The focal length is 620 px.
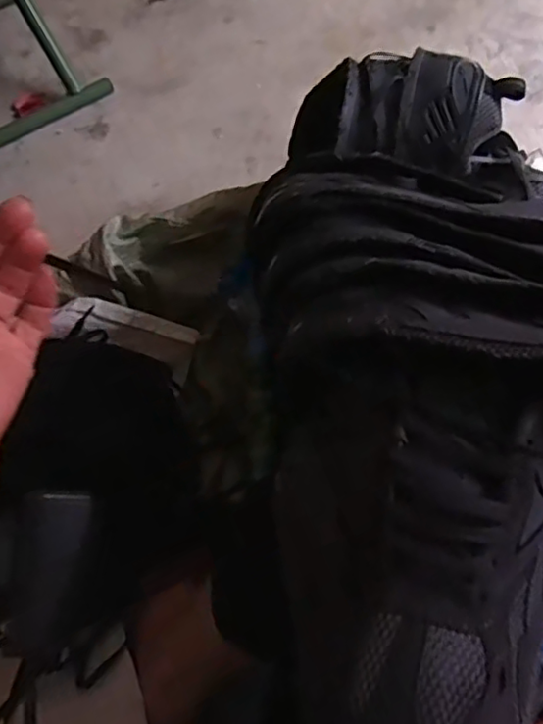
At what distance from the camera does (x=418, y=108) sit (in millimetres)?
500

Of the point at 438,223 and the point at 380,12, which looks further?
the point at 380,12

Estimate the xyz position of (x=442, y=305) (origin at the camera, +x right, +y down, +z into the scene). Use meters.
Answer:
(0.093, -0.030, 0.325)

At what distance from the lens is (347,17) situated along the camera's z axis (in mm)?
1000

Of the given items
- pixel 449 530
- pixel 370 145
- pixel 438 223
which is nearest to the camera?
pixel 449 530

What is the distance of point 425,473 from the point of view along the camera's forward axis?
300mm

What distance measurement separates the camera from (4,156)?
933 millimetres

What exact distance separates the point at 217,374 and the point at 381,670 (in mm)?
512

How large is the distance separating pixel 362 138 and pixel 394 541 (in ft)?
1.160

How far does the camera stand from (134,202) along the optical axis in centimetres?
88.7

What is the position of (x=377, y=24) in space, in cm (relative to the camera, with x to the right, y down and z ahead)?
(17.7, -56.2, 99.1)

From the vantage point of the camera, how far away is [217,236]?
74.7 centimetres

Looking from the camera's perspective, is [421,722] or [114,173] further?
[114,173]

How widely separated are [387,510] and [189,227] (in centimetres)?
52.3

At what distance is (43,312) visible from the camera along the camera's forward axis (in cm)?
37.4

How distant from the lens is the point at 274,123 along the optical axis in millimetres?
929

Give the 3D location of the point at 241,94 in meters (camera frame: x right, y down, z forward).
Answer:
(-0.044, -0.415, 0.954)

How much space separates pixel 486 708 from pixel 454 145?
0.406m

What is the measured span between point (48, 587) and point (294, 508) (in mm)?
127

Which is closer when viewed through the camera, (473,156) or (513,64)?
(473,156)

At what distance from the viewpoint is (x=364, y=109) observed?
51.5 centimetres

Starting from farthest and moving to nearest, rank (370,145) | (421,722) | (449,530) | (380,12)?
(380,12) > (370,145) > (449,530) > (421,722)

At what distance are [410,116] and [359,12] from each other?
0.627 metres
